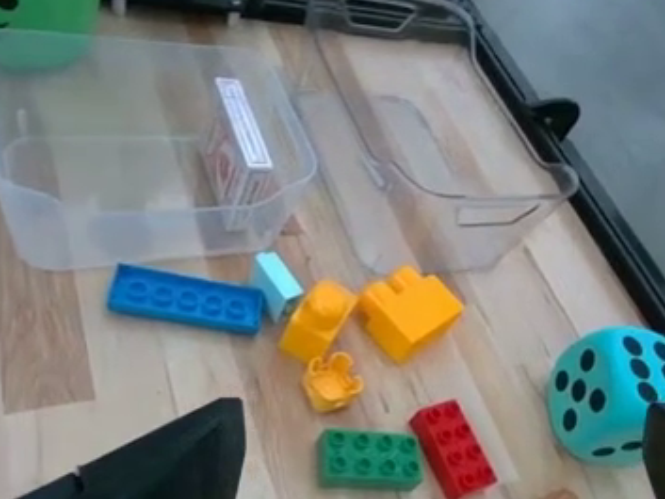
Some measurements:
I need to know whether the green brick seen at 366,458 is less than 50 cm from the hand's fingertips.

yes

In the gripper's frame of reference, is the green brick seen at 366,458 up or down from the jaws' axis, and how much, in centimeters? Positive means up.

-15.9

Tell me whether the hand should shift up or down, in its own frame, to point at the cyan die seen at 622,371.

down

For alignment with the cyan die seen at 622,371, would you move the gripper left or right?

right

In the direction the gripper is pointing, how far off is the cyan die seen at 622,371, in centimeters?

29.4

